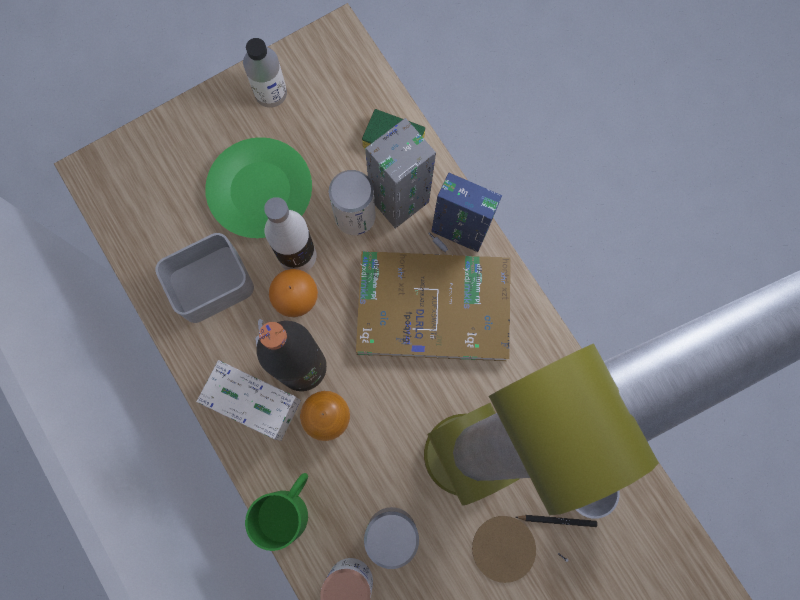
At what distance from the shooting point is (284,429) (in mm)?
1124

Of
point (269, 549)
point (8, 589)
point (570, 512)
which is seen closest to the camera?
point (269, 549)

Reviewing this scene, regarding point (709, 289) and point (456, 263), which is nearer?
point (456, 263)

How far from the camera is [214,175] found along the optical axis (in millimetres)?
1218

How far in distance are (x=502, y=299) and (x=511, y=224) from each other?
82.6cm

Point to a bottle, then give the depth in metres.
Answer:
(291, 355), 0.943 metres

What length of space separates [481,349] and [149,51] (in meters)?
1.422

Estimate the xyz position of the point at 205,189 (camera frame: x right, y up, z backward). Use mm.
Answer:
(-311, 177, -1210)

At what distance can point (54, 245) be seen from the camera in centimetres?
140.4

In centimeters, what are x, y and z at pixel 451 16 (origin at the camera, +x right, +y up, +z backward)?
(14.2, 78.1, -208.2)

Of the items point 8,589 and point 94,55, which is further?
point 94,55

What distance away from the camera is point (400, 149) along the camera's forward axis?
102.9cm

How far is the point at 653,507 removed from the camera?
113.0 centimetres

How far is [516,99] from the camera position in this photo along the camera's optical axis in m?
2.032

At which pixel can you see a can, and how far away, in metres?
(352, 202), 1.098 metres

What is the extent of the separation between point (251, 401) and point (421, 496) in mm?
290

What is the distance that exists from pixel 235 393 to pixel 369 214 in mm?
331

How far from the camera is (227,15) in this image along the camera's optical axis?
2.076 m

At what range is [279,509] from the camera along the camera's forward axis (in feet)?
3.675
